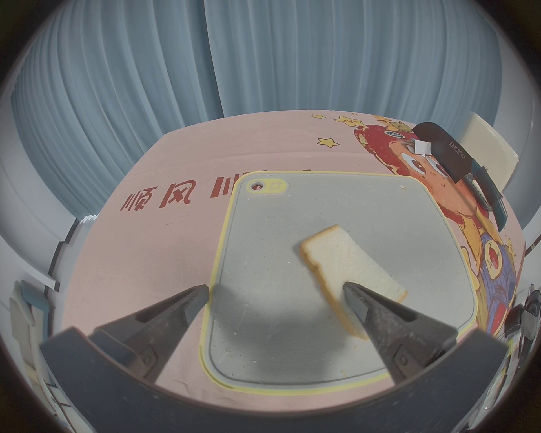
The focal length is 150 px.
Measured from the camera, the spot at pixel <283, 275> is 4 in away.
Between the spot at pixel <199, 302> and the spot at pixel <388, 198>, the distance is 8 in.
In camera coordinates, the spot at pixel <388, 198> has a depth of 5 in.
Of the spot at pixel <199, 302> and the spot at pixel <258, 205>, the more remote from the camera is the spot at pixel <258, 205>.
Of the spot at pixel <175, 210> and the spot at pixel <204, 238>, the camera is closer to the spot at pixel <204, 238>.
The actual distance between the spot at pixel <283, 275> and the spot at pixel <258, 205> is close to 3 in.
